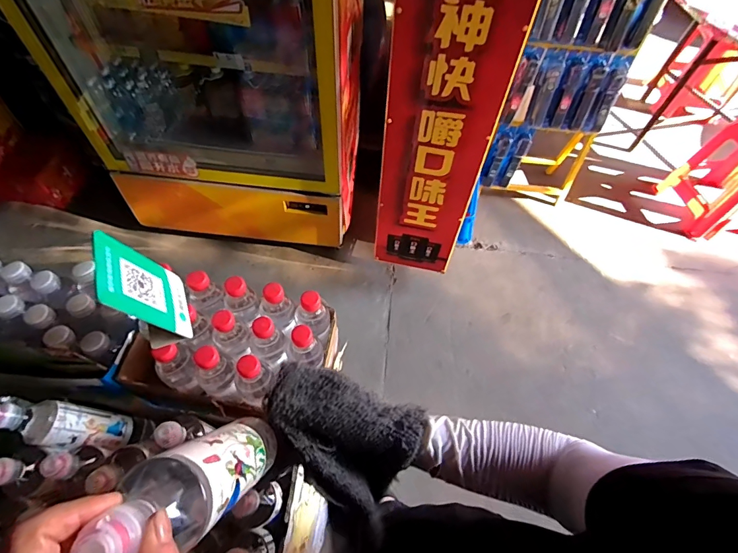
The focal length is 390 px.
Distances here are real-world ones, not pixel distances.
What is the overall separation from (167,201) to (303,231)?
1.888 ft

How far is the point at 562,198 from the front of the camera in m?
2.214

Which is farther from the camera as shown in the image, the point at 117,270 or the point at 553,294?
the point at 553,294

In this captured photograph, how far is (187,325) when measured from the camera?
1.971 ft

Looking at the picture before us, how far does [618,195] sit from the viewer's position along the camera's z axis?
2.412 m

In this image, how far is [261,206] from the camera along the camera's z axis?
159.2 cm

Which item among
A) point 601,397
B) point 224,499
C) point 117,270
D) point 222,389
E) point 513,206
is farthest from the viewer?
point 513,206

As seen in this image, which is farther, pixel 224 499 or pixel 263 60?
pixel 263 60

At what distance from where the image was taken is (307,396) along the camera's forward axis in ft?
1.347

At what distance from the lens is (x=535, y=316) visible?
166.7cm

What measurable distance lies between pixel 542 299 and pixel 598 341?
0.307 m

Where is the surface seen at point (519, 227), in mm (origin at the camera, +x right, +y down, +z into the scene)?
(786, -253, 2057)

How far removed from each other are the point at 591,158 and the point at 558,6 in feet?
4.143

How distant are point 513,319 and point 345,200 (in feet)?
2.863

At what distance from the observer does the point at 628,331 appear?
5.691ft

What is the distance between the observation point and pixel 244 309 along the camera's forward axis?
738mm

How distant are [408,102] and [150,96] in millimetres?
988

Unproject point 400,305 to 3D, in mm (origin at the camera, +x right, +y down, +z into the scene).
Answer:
(139, 131, 1754)

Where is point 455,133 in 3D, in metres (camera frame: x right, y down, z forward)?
(0.242, -0.398, 1.100)

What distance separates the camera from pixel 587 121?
1813 mm

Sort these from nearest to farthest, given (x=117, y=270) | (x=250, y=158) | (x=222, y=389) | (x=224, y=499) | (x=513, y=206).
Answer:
(x=224, y=499)
(x=117, y=270)
(x=222, y=389)
(x=250, y=158)
(x=513, y=206)

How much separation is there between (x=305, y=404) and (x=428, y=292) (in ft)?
4.662
